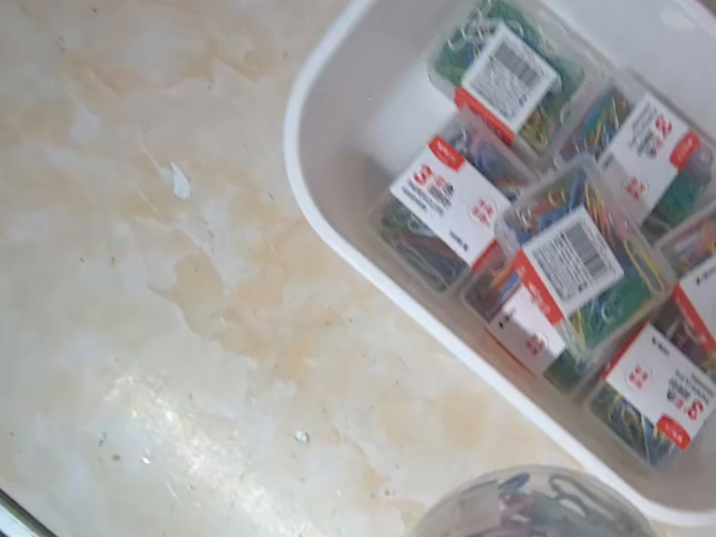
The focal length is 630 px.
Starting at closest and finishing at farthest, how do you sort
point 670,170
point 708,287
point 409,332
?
1. point 708,287
2. point 670,170
3. point 409,332

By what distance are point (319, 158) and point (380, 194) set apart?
49mm

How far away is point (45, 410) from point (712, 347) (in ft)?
1.029

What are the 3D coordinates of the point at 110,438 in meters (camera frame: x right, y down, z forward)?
(-0.113, 0.079, 0.339)

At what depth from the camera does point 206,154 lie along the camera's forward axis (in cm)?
34.9

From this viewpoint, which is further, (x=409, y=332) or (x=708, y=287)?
(x=409, y=332)

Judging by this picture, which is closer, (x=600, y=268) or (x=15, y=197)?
(x=600, y=268)

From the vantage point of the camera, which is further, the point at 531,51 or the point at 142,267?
the point at 142,267

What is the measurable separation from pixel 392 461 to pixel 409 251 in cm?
9.7

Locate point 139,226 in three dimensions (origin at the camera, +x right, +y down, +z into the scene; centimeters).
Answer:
(-9.8, -1.5, 35.0)

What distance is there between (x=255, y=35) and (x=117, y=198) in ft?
0.325

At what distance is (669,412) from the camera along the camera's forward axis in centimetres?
26.1

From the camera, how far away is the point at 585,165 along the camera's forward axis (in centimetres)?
27.3

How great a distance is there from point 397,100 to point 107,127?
0.455ft

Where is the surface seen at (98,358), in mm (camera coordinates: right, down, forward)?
(-117, 44, 345)

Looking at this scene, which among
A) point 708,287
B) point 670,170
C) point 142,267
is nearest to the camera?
point 708,287

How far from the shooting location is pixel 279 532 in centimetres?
31.7

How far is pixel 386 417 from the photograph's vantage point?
0.315m

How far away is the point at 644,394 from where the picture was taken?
0.265 metres

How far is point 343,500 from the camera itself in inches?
12.32

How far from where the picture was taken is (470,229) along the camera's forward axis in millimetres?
293

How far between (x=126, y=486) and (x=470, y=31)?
0.261 meters

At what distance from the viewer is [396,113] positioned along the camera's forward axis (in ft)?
1.092
